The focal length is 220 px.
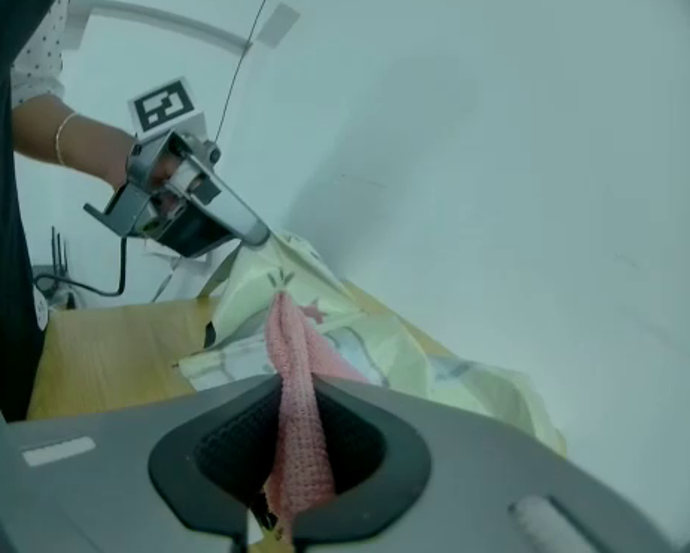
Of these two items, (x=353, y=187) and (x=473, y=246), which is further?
(x=353, y=187)

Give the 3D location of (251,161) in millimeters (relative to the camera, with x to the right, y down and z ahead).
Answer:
(-388, -498, 839)

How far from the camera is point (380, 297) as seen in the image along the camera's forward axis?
0.54 meters

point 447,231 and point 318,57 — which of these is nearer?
point 447,231

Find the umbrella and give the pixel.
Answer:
(428, 365)

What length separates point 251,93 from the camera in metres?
0.79

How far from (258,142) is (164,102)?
796 millimetres

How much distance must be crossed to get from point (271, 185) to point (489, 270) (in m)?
0.72

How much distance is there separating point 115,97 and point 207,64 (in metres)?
0.39

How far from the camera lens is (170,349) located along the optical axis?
21.1 cm

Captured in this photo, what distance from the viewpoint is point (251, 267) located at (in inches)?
7.85

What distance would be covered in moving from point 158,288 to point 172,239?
37.31 inches

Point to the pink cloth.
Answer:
(289, 334)

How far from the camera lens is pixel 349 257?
58.5 cm

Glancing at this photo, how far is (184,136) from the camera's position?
148 millimetres

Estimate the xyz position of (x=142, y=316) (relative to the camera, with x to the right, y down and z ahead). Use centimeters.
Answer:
(-27.0, 5.9, 22.6)

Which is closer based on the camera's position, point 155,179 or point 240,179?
point 155,179

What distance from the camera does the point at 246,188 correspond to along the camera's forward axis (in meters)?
0.88

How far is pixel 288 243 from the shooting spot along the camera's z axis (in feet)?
0.74
